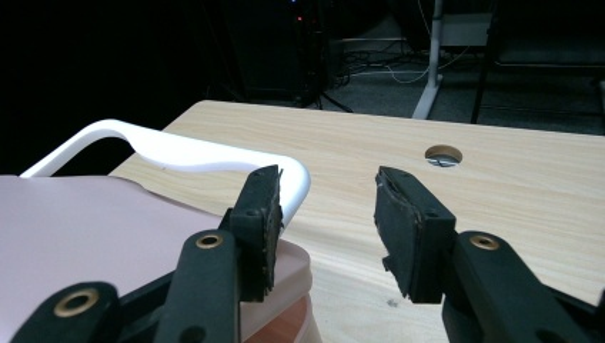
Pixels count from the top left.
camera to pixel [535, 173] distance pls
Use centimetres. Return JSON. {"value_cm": 38.5}
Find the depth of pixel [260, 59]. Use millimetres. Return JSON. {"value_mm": 1695}
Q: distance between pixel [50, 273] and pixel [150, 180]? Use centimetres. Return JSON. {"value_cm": 43.9}
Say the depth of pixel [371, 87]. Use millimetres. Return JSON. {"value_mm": 1858}
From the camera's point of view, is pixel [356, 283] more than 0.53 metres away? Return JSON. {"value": false}
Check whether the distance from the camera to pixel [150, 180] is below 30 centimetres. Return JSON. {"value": false}
